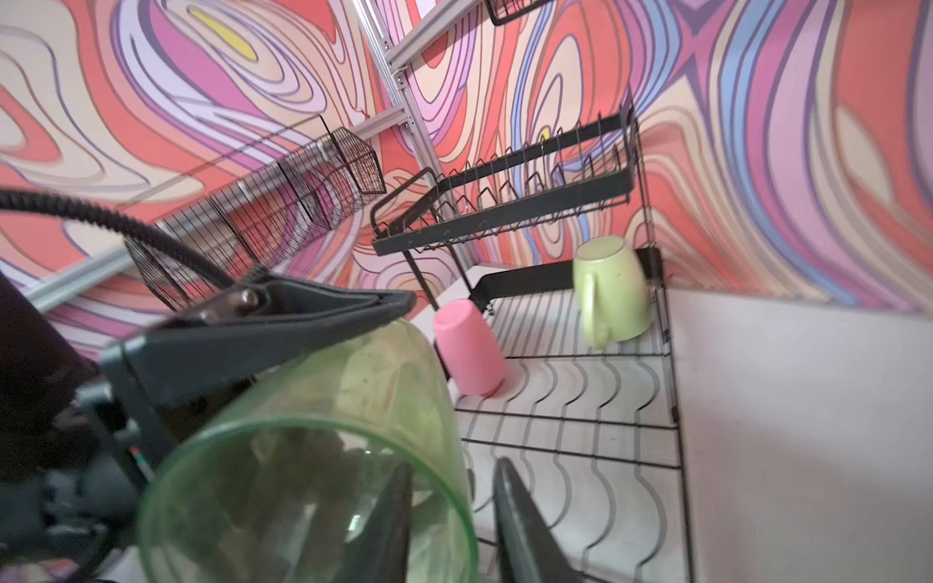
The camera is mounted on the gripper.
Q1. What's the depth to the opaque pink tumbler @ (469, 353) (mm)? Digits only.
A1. 407

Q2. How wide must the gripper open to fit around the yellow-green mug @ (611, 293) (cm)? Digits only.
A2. 8.1

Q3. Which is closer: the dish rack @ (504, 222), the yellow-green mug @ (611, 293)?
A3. dish rack

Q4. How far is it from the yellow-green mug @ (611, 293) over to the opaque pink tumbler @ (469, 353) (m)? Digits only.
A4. 0.180

